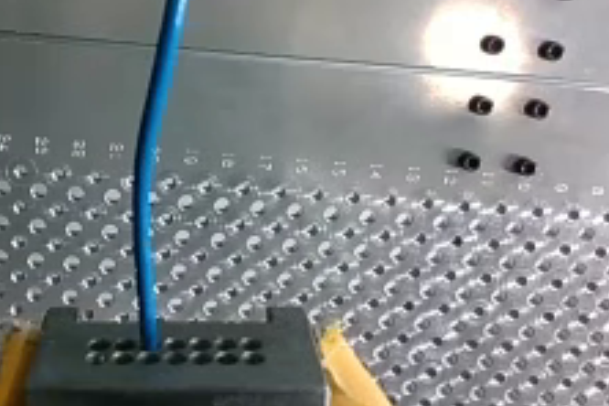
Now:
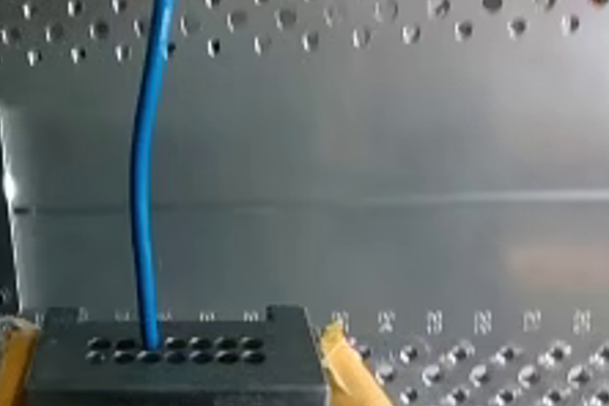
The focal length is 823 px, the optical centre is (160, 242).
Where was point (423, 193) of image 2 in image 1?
[39, 29]
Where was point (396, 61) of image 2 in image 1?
out of view
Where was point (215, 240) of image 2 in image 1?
out of view
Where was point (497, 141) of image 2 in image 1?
out of view
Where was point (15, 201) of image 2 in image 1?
out of view
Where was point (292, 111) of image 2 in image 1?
out of view
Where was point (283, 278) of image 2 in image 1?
out of view
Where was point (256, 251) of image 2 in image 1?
out of view
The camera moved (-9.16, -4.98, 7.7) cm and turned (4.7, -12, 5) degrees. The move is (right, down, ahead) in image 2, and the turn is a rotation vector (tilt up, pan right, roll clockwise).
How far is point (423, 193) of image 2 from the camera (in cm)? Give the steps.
Match in image 1: (39, 29)
Lens distortion: small
Without the rotation = (39, 29) rotated by (-4.7, 12, -5) degrees = (198, 105)
Disparity in x = 198 - 423 = -225 px
Pixels from centre = 198 - 160 = 38 px
Depth = (focal length * move right - pixels from centre * move ahead) / disparity = (823 * (-9.16) - 38 * 7.7) / (-225) = (-7538.68 - 292.6) / (-225) = -7831.28 / (-225) = 34.8 cm
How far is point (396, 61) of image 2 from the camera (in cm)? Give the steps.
Match in image 1: out of view, so can't triangulate
Depth by eye ~ 34.1 cm
